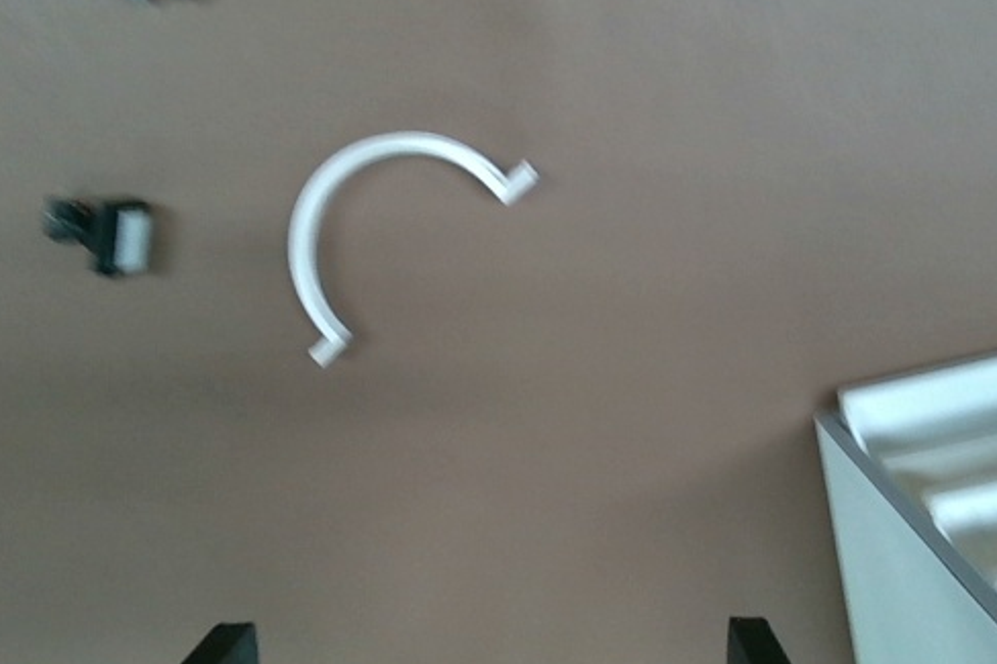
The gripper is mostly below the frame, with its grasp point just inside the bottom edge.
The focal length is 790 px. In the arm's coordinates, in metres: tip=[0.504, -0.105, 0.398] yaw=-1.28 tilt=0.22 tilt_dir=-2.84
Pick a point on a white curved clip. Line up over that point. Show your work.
White curved clip: pixel (352, 158)
Where the gripper would land: (529, 250)
Error right in the picture ≈ -0.115 m
Error up in the picture ≈ 0.067 m
Picture right, in the arm's axes = (cos(yaw), sin(yaw)) = (cos(-1.28), sin(-1.28)) = (0.287, -0.958)
Picture up, in the arm's axes = (-sin(yaw), cos(yaw)) = (0.958, 0.287)
Move = error right × picture right + error up × picture up = -0.115 × (0.287, -0.958) + 0.067 × (0.958, 0.287) = (0.031, 0.129) m
Goal = tip + move = (0.504, -0.105) + (0.031, 0.129) = (0.535, 0.024) m
Distance to move = √(0.031² + 0.129²) = 0.133 m
Lined up to begin with (within 0.02 m)? 0.133 ≥ 0.02, so no
